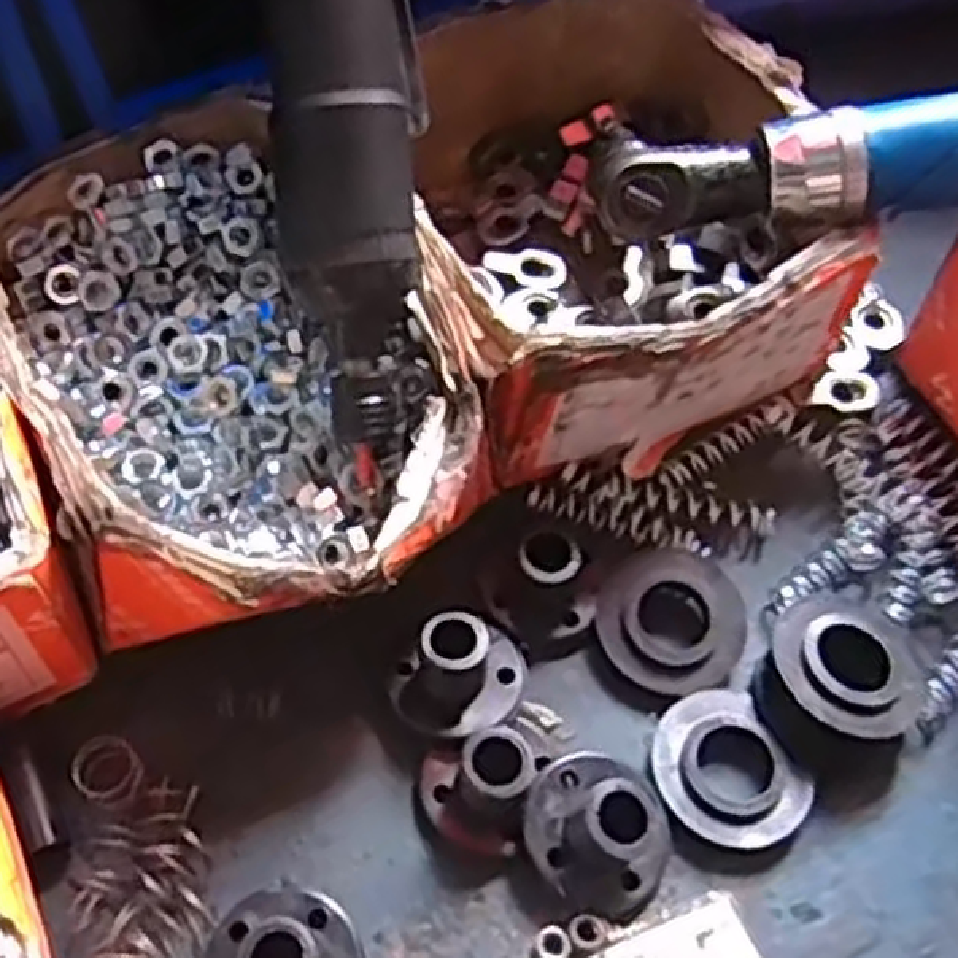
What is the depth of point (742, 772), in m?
0.333
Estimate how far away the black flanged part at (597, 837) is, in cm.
32.1
